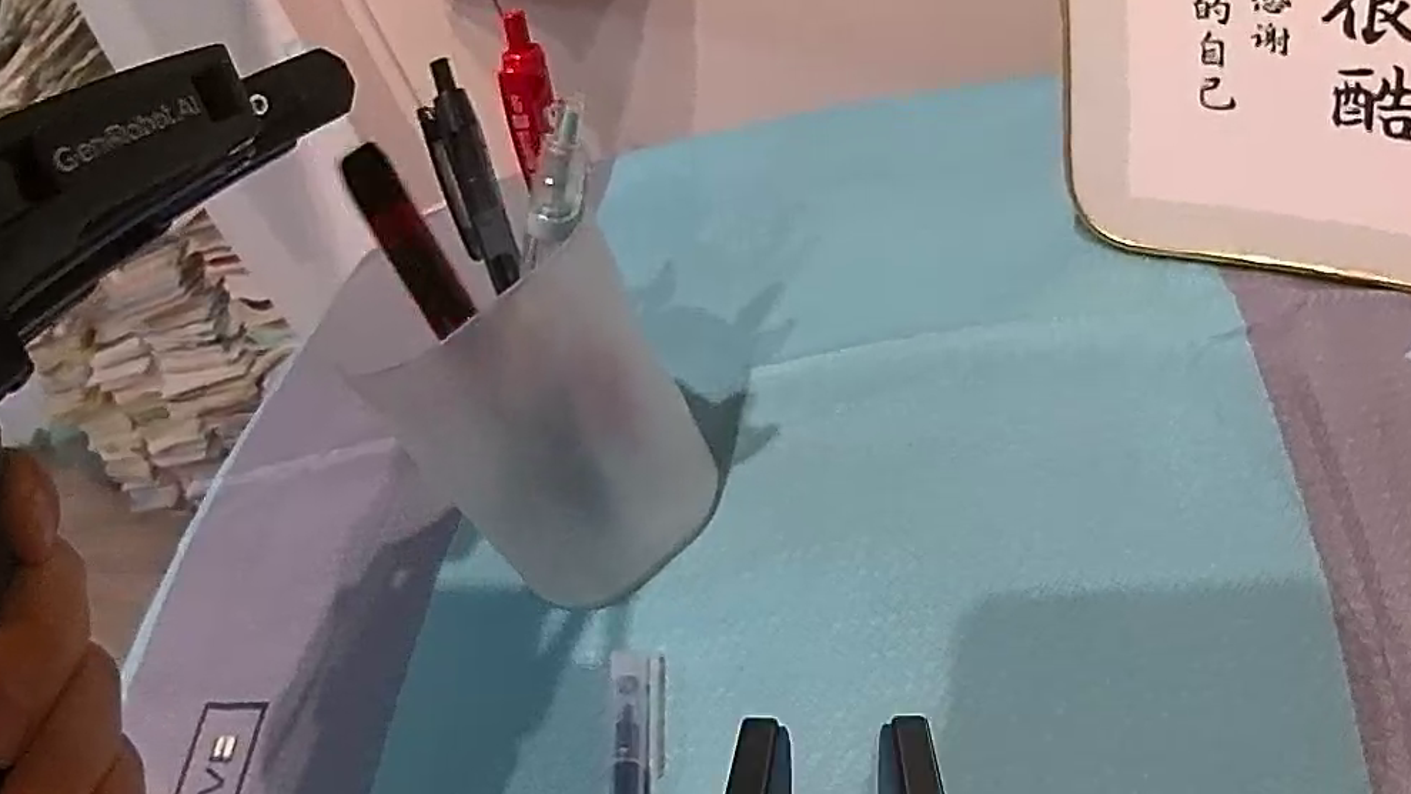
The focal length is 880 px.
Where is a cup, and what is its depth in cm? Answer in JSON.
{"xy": [541, 420], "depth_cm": 19.3}
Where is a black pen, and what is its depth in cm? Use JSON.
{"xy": [454, 136], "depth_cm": 19.4}
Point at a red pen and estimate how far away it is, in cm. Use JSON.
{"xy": [374, 187], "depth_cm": 18.3}
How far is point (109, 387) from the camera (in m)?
1.051
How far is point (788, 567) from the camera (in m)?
0.228
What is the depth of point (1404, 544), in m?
0.182
